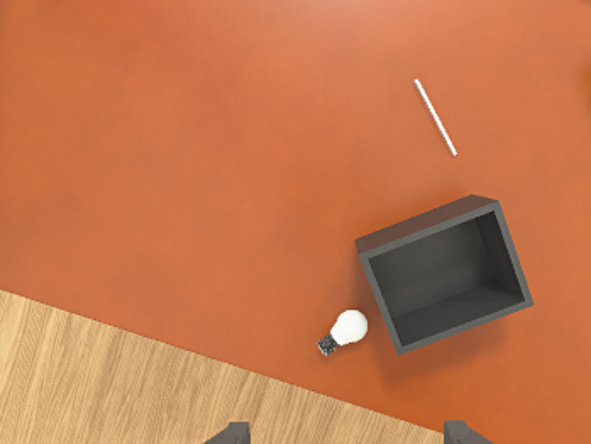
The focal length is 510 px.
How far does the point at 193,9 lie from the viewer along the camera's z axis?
1.498 ft

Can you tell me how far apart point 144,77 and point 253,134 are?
106 millimetres

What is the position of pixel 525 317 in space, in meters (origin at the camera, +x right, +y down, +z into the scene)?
(0.218, 0.091, 0.466)

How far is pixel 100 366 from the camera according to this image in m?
1.252

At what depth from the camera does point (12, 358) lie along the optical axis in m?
1.265

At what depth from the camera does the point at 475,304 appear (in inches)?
16.68

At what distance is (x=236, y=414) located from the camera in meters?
1.242

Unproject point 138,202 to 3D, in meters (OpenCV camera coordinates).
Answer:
(-0.142, -0.017, 0.480)

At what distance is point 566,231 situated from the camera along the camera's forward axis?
0.454 metres

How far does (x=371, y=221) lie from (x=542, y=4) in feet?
0.780

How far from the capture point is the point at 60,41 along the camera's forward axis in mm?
468

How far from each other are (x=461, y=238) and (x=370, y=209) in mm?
88

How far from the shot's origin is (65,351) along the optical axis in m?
1.254
